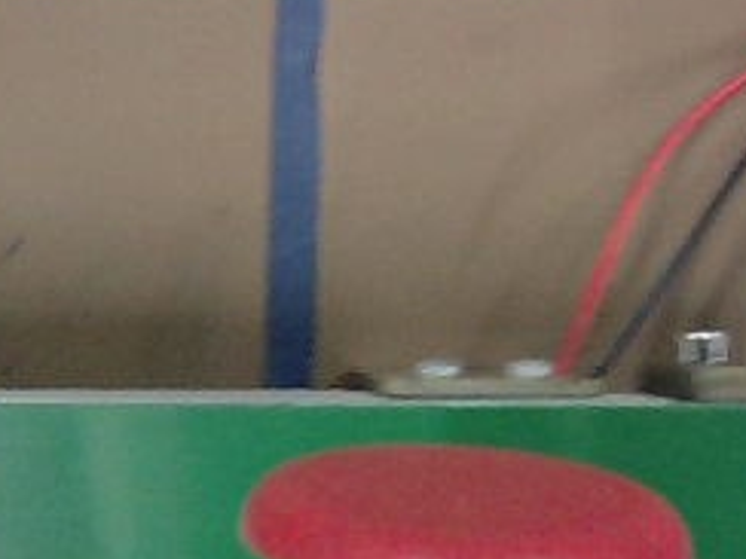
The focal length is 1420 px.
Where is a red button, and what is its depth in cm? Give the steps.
Location: (460, 533)
Edge pixels: (242, 528), (691, 546)
Size in pixels = sqrt((691 - 242)^2 + (546 - 528)^2) = 449 px
Physical size: about 4.4 cm
Distance = focal length * physical size / size in pixels = 1420 * 4.4 / 449 = 13.9 cm
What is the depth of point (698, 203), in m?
0.281
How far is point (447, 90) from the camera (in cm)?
27.9
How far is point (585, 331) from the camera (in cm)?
28.4
